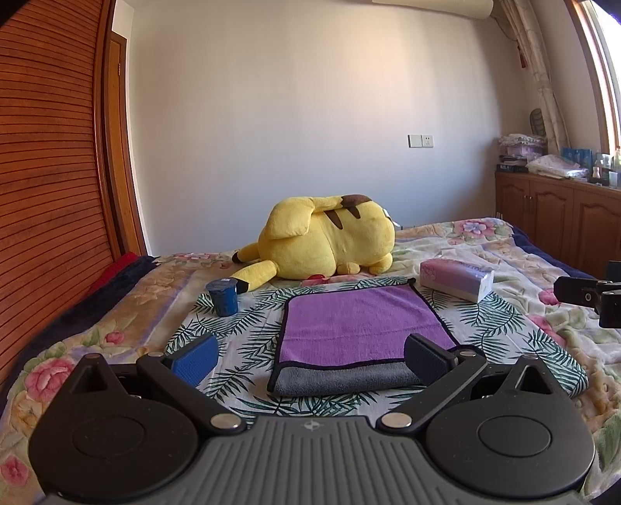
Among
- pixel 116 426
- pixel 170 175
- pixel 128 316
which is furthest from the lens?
pixel 170 175

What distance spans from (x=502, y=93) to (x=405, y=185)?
3.621 ft

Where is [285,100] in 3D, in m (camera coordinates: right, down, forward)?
(-0.168, -1.029, 1.541)

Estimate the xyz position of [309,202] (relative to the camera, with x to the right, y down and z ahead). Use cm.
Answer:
(-1.2, -18.2, 77.8)

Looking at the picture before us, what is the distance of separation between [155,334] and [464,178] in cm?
193.3

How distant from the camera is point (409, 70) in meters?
1.463

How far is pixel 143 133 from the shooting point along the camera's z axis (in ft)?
5.115

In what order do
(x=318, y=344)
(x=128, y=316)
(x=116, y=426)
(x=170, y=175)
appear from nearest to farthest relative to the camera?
(x=116, y=426) < (x=318, y=344) < (x=128, y=316) < (x=170, y=175)

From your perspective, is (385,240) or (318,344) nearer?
(318,344)

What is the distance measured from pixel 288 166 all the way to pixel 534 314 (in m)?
1.541

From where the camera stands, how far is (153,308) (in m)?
0.627

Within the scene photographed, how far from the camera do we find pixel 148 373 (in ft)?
0.254

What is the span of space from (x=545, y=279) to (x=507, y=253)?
0.727 ft

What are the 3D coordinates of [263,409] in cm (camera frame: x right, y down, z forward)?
(-6.3, 17.7, 33.1)

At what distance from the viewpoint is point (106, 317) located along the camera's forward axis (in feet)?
1.803

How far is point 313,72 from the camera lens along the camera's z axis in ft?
4.856

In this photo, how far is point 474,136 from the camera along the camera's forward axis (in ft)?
5.222

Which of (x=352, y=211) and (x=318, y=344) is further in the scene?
(x=352, y=211)

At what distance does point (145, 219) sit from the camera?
5.801ft

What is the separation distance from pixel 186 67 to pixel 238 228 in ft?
3.905

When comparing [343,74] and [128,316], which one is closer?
[128,316]

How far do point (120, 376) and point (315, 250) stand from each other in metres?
0.687

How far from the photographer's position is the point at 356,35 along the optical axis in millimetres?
1382
